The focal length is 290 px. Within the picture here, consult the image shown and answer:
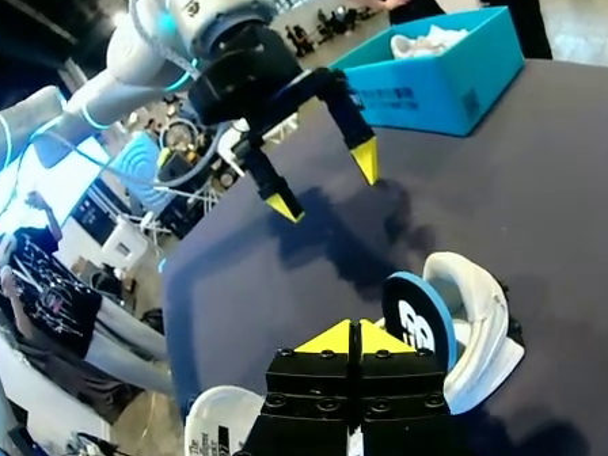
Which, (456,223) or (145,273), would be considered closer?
(456,223)

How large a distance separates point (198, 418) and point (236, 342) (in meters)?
0.28

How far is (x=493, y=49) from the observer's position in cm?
33.8

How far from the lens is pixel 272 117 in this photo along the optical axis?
24.9 centimetres

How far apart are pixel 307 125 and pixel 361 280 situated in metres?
0.61

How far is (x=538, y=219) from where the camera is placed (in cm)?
22.6

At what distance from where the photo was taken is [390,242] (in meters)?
0.34

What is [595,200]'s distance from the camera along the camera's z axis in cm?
18.3

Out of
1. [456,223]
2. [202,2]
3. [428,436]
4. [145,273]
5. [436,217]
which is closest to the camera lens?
[428,436]

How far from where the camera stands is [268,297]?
417 millimetres

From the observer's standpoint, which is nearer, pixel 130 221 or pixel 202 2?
pixel 202 2

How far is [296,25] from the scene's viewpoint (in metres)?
5.41

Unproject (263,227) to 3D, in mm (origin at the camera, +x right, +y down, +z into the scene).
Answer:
(-80, -1, 564)

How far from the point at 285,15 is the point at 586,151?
23.154ft

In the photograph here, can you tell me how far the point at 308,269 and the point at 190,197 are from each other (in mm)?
2729

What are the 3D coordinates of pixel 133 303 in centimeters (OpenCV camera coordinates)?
(-237.5, 101.9, 332.1)

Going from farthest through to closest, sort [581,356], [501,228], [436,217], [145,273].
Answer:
1. [145,273]
2. [436,217]
3. [501,228]
4. [581,356]

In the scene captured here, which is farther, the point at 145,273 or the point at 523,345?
the point at 145,273

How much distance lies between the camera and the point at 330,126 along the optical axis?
0.71 meters

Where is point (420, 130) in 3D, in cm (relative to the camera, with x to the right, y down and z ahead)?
(20.4, -17.6, 46.1)

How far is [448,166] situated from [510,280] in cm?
20.4

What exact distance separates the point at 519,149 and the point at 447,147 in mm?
117

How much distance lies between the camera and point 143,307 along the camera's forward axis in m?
3.04
